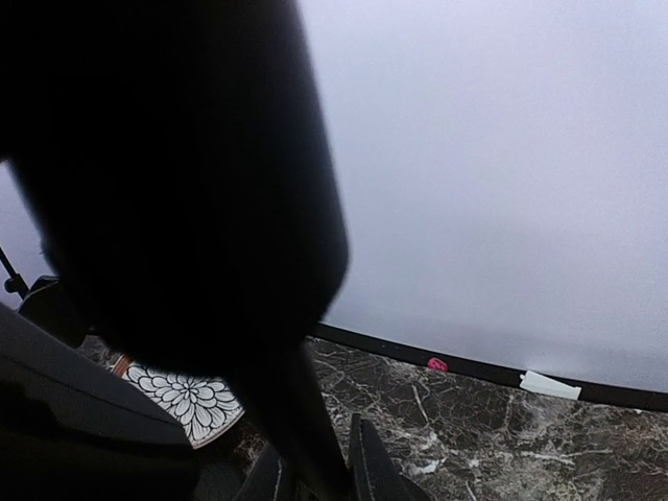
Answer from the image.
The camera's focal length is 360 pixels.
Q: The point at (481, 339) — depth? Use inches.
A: The point at (481, 339) sits about 12.6 inches away.
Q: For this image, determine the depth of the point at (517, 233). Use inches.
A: I'd say 9.7 inches.
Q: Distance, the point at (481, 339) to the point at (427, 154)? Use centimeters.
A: That's roughly 18.7 centimeters.
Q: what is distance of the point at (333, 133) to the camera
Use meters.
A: Around 0.289 meters.
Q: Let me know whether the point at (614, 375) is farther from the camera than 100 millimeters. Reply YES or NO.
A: YES
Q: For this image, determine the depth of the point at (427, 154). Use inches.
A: Maybe 10.1 inches.
